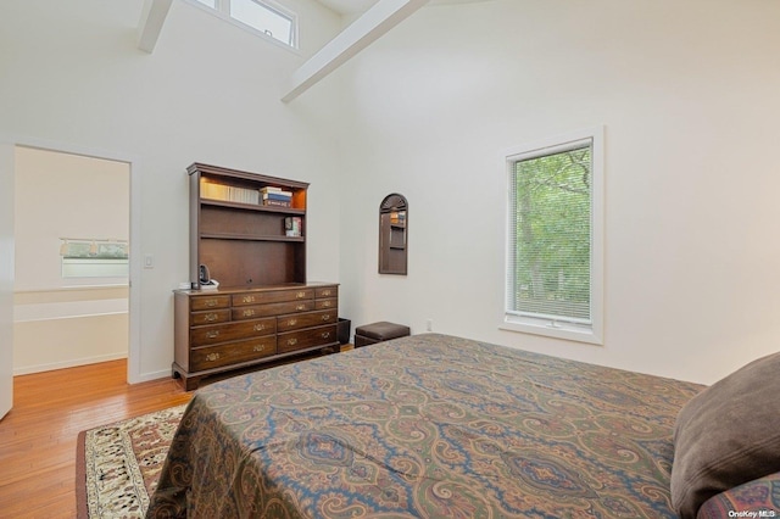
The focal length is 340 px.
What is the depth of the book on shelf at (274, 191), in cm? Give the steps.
Edges: (259, 189), (292, 192)
True size ≈ 37.9 cm
Size in the image = sqrt((292 - 259)^2 + (192 - 189)^2) = 33 px
Depth = focal length * true size / size in the image = 340 * 37.9 / 33 = 390.5 cm
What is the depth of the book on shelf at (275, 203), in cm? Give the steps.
Edges: (262, 201), (291, 203)
True size ≈ 34.7 cm
Size in the image = sqrt((291 - 262)^2 + (203 - 201)^2) = 29 px
Depth = focal length * true size / size in the image = 340 * 34.7 / 29 = 406.8 cm
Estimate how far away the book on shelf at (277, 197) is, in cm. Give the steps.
Edges: (263, 196), (291, 199)
True size ≈ 33.6 cm
Size in the image = sqrt((291 - 263)^2 + (199 - 196)^2) = 28 px
Depth = focal length * true size / size in the image = 340 * 33.6 / 28 = 408.0 cm
